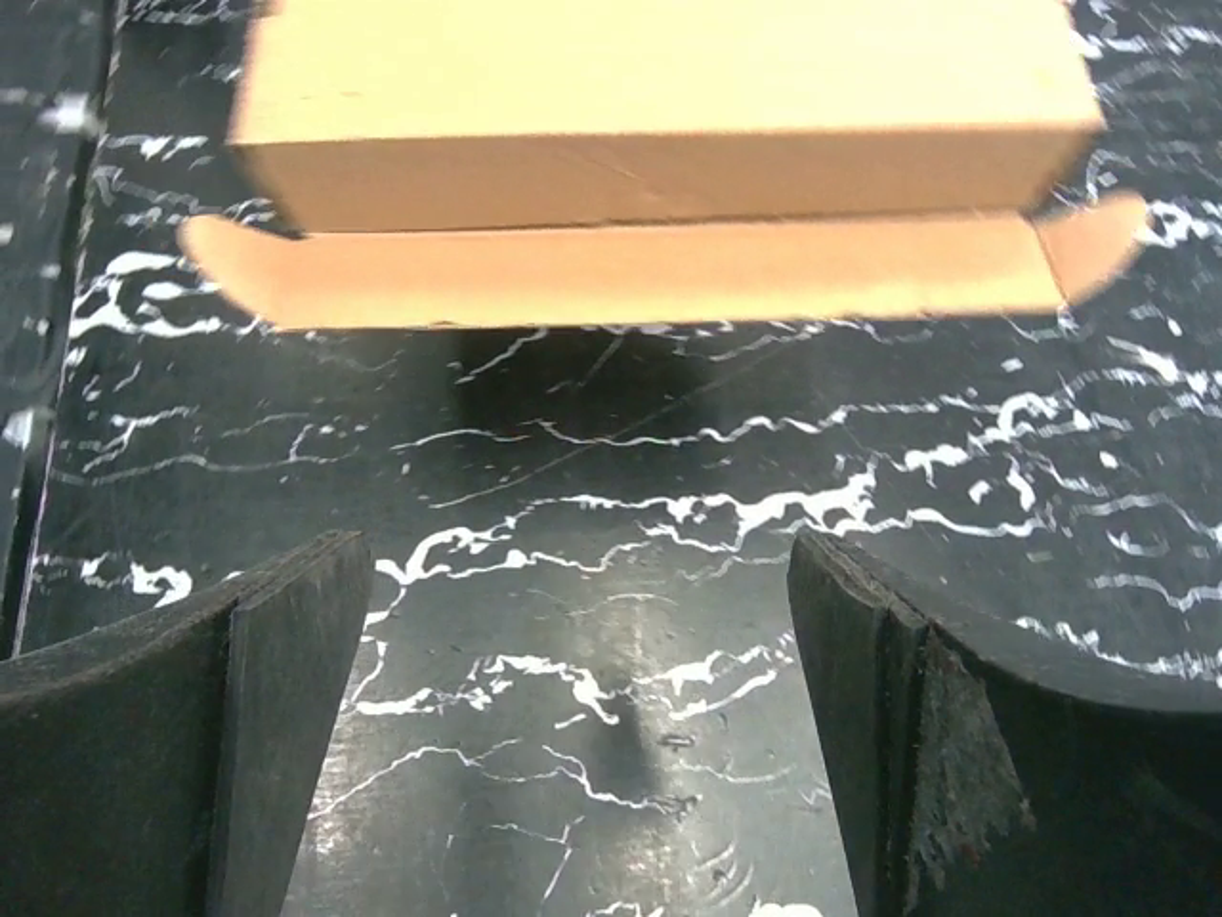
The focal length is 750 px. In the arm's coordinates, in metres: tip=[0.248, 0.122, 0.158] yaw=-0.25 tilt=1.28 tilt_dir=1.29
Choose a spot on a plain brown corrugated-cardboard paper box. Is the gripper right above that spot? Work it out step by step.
Plain brown corrugated-cardboard paper box: pixel (482, 163)
Where the gripper would land: (540, 660)
Offset right in the picture ≈ -0.022 m
Offset up in the picture ≈ 0.091 m
Picture right, in the arm's axes = (cos(yaw), sin(yaw)) = (cos(-0.25), sin(-0.25)) = (0.969, -0.247)
Picture up, in the arm's axes = (-sin(yaw), cos(yaw)) = (0.247, 0.969)
Move = offset right * picture right + offset up * picture up = -0.022 * (0.969, -0.247) + 0.091 * (0.247, 0.969) = (0.001, 0.094) m
New position = tip + move = (0.248, 0.122) + (0.001, 0.094) = (0.249, 0.216) m
Length of the move = sqrt(0.001^2 + 0.094^2) = 0.094 m
Lined up (within 0.02 m)? 0.094 >= 0.02, so no
